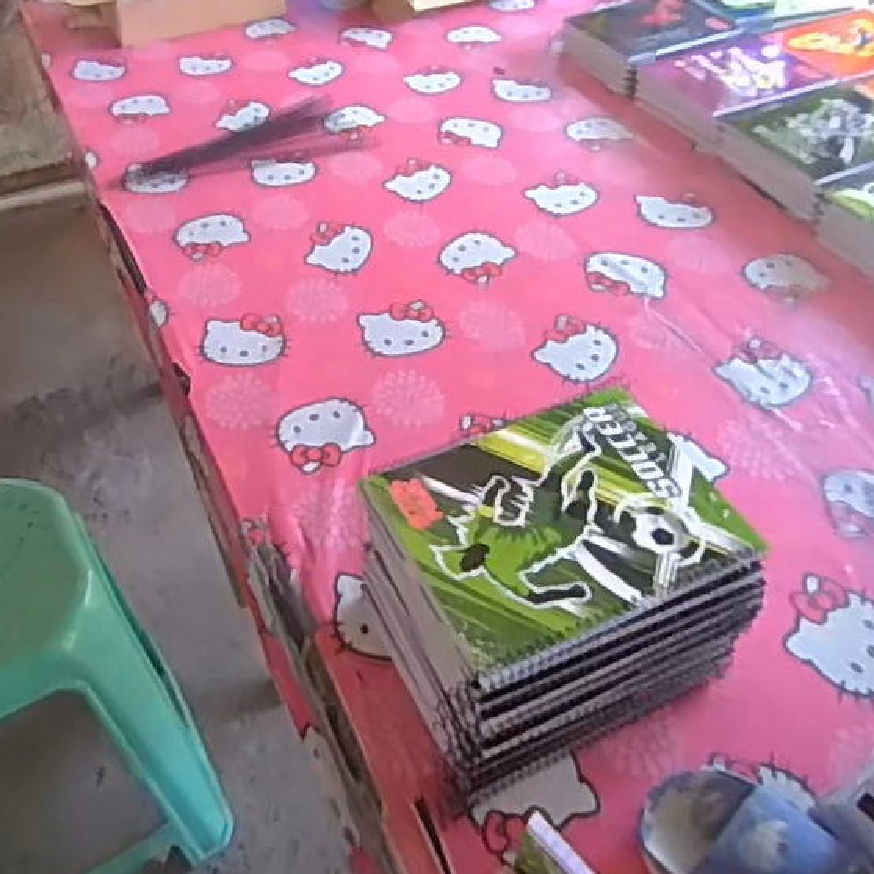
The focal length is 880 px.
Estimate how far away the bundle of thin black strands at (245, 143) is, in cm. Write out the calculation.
Edge pixels: (121, 183), (365, 130)
Physical span ≈ 31.6 cm
Span in pixels = sqrt((365 - 121)^2 + (183 - 130)^2) = 250 px
Distance = focal length * physical span / span in pixels = 880 * 31.6 / 250 = 111.2 cm
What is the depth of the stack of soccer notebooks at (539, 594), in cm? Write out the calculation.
Edge pixels: (386, 655), (719, 491)
Physical span ≈ 24.3 cm
Span in pixels = sqrt((719 - 386)^2 + (655 - 491)^2) = 371 px
Distance = focal length * physical span / span in pixels = 880 * 24.3 / 371 = 57.6 cm
